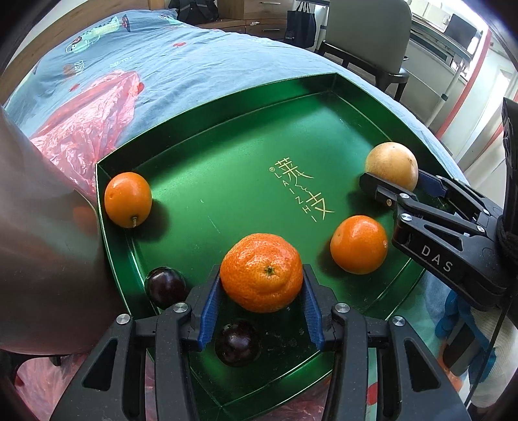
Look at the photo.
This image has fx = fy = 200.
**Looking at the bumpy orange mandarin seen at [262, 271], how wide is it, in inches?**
1.6 in, roughly.

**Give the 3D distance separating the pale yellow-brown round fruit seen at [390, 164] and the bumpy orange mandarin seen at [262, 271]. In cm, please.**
Approximately 12.5 cm.

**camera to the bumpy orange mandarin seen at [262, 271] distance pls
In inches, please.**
Around 3.5 in.

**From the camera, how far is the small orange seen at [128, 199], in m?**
Approximately 0.114 m.

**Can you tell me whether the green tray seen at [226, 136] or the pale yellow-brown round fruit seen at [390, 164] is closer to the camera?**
The pale yellow-brown round fruit is nearer.

